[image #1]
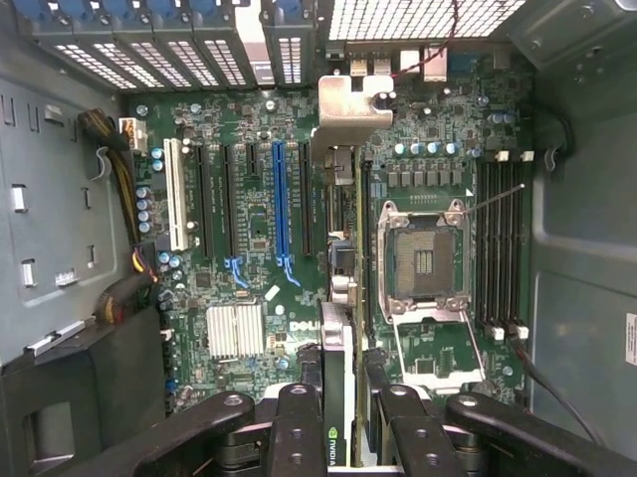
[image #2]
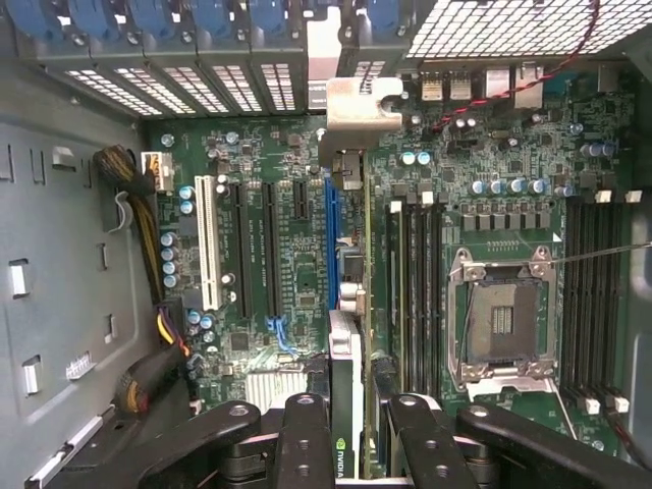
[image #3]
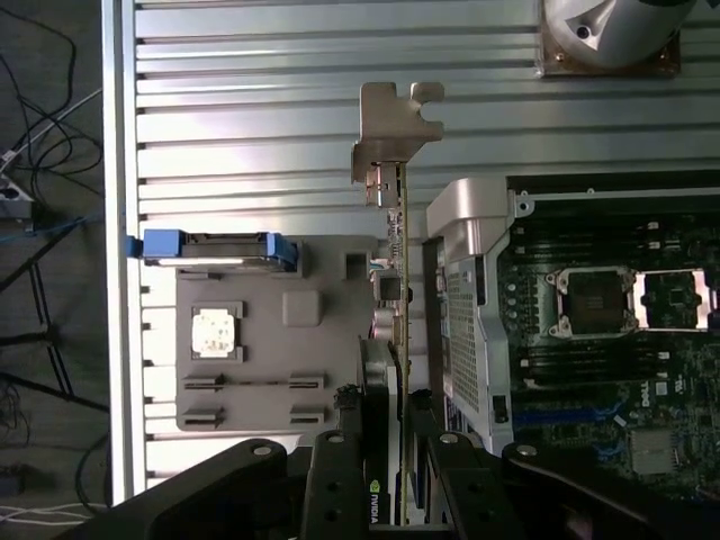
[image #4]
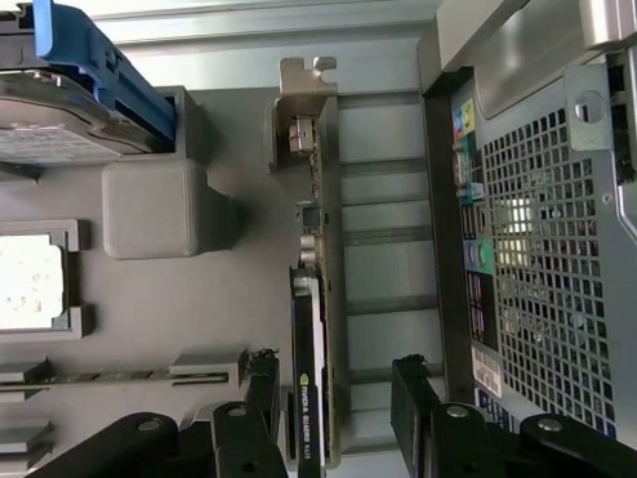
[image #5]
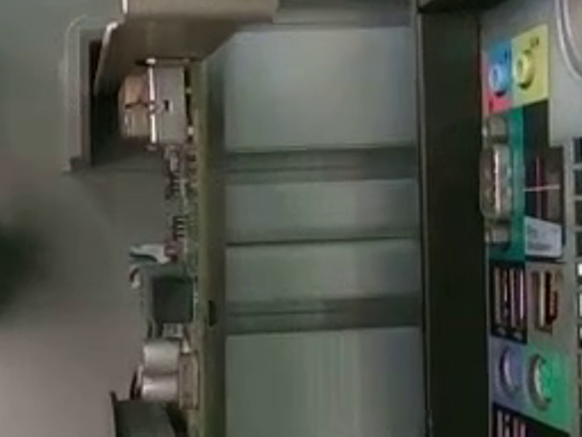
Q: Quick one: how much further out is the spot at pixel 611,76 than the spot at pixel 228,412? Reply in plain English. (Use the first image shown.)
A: 13.7 cm, approximately.
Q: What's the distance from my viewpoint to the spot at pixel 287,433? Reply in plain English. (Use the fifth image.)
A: 24.1 cm, roughly.
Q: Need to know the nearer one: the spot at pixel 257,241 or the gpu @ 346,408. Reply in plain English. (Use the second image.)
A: It looks like the gpu @ 346,408 is nearer.
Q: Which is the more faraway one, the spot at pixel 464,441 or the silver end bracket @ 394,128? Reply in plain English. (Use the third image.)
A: That would be the silver end bracket @ 394,128.
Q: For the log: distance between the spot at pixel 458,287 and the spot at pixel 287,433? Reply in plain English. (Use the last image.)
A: My estimate is 5.9 cm.
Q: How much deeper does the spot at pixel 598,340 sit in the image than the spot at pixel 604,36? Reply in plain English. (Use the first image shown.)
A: by 4.6 cm
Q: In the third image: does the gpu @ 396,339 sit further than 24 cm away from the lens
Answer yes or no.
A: no
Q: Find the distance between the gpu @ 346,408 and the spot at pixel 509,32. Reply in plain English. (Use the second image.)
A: About 18.5 cm, straight-line.
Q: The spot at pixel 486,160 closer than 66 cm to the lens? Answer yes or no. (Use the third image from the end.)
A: yes
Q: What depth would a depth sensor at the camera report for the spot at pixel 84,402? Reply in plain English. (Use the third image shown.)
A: I'd say 125.2 cm.
